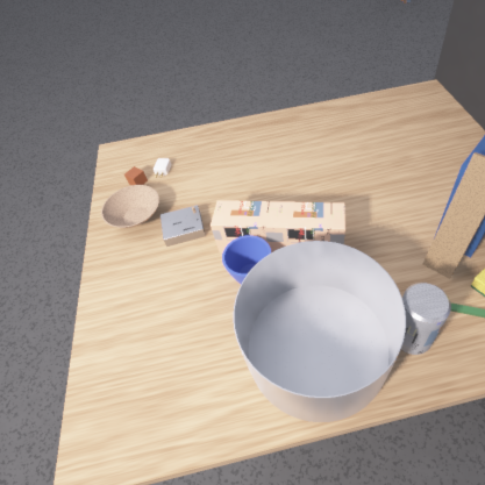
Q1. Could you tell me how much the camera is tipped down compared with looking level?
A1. Around 52°

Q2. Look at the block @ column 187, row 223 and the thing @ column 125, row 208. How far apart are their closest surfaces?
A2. Around 1.3 cm

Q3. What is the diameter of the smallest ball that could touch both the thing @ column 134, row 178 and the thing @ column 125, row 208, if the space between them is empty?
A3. Around 3.3 cm

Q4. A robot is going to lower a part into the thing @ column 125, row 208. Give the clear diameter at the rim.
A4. Around 12.0 cm

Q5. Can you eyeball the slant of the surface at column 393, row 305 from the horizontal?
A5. Around 89°

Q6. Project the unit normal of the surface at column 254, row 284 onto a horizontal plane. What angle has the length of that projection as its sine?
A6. Around 89°

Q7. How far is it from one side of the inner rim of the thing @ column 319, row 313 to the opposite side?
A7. Around 23.8 cm

